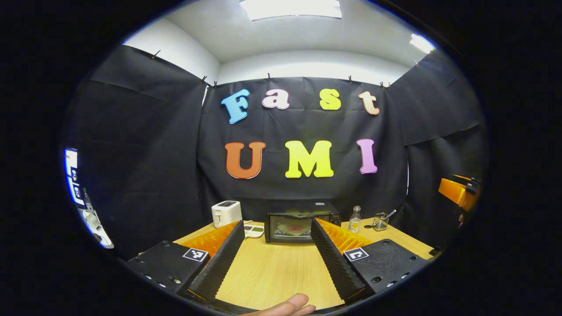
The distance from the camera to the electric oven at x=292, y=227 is 21 inches.
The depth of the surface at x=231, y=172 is 38 inches.
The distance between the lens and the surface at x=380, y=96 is 36 inches.
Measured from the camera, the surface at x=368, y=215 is 31 inches away.
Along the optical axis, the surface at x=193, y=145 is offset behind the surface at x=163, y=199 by 10 inches.
